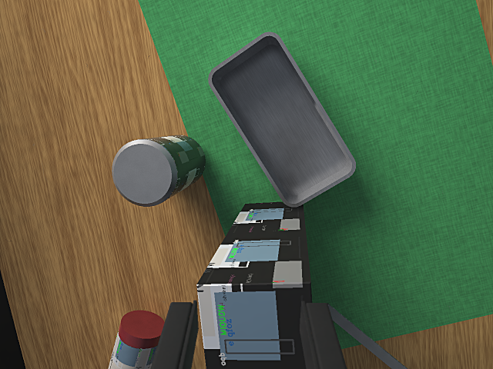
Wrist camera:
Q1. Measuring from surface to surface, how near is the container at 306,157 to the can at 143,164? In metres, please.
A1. 0.056 m

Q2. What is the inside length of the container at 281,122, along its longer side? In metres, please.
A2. 0.171 m

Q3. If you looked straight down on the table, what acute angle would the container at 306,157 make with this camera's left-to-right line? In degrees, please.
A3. 57°

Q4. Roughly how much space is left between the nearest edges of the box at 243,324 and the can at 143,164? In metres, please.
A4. 0.066 m

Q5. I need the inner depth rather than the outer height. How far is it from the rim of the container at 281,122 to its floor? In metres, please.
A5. 0.044 m

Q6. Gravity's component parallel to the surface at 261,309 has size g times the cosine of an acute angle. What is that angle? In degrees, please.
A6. 90°

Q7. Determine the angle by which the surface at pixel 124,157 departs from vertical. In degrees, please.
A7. 89°

